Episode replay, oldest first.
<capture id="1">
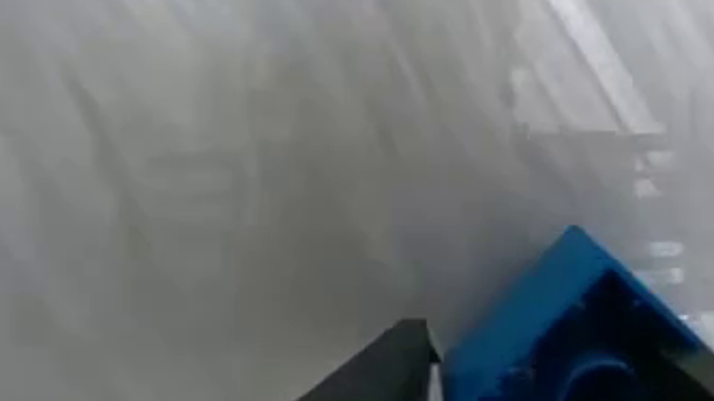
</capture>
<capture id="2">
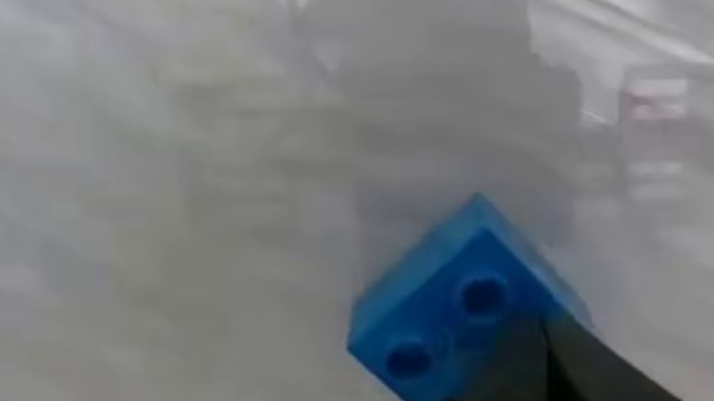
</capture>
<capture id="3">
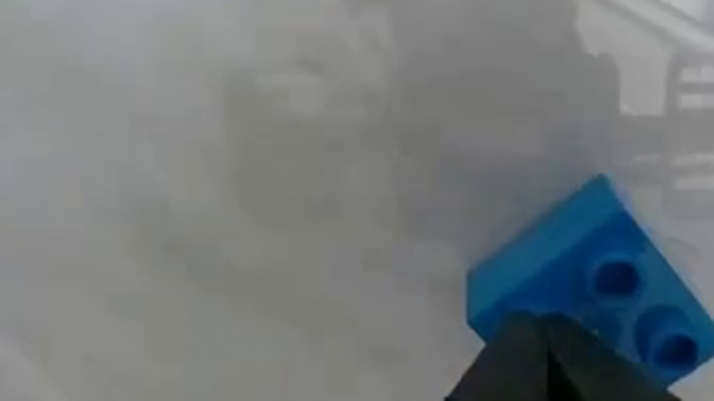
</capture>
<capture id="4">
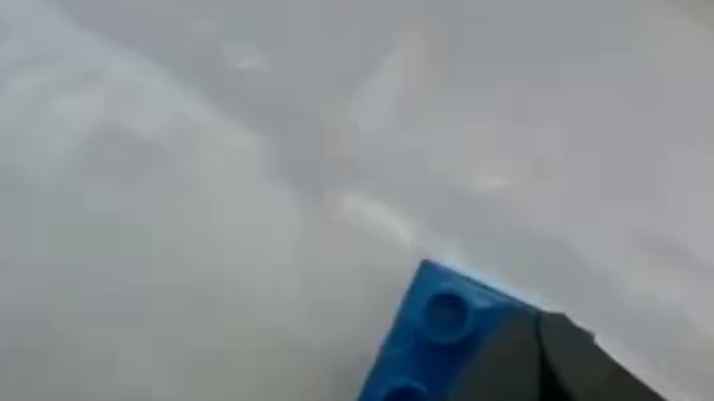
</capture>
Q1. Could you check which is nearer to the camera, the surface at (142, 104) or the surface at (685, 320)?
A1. The surface at (685, 320)

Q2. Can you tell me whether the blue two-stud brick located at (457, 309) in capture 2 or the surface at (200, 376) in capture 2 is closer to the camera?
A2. The blue two-stud brick located at (457, 309) in capture 2

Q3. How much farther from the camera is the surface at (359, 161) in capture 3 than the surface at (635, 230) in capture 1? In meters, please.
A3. 0.025m

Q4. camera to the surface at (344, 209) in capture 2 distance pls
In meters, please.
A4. 0.133m

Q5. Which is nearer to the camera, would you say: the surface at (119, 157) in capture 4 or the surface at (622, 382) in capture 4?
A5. The surface at (622, 382) in capture 4

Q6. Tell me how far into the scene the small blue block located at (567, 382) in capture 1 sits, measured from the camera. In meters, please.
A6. 0.087m

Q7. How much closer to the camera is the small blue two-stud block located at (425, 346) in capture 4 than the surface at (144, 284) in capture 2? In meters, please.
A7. 0.031m

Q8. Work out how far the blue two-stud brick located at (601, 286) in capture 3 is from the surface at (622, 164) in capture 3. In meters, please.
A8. 0.026m

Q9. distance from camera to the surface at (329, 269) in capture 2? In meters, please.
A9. 0.137m

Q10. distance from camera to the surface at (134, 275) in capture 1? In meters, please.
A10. 0.115m

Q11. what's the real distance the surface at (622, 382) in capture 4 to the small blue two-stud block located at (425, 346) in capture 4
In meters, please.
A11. 0.040m

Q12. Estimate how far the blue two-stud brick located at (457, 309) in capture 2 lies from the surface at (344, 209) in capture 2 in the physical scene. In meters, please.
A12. 0.031m

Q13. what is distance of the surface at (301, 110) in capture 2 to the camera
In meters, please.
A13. 0.129m

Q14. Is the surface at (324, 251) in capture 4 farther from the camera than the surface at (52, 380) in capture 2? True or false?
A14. False

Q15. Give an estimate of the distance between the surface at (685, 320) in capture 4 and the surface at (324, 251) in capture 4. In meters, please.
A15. 0.064m

